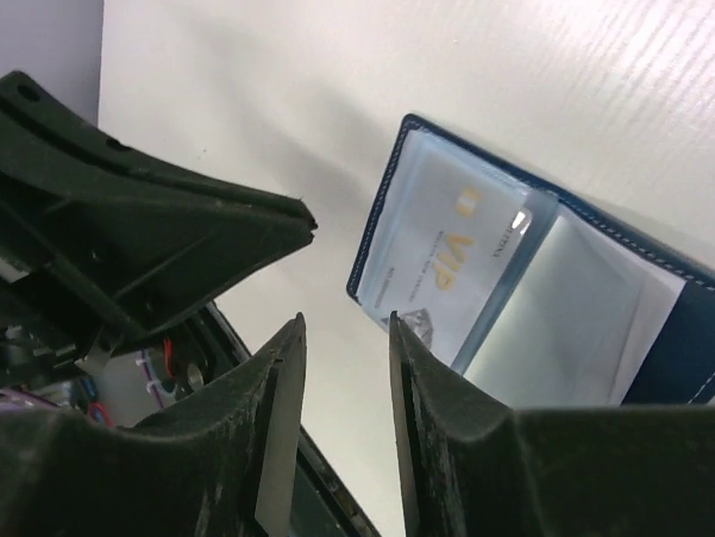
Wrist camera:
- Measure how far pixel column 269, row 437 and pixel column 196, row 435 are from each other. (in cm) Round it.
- 3 centimetres.
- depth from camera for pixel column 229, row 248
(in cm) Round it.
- 19 centimetres.
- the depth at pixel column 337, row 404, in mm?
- 293 millimetres.
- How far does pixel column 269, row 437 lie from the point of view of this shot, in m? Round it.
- 0.09 metres.
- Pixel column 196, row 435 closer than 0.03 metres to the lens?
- No.
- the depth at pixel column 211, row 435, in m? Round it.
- 0.06 metres.
